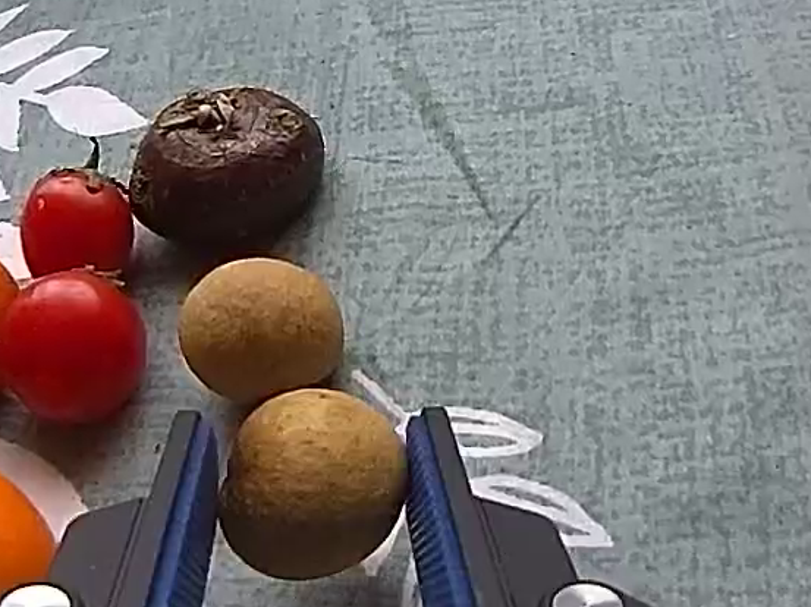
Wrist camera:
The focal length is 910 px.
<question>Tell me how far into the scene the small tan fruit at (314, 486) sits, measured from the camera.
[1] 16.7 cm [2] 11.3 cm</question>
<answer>2</answer>
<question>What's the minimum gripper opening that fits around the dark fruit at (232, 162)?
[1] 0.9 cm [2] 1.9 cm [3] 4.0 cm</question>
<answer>3</answer>
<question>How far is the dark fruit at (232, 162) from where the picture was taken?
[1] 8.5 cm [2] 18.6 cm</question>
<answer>2</answer>
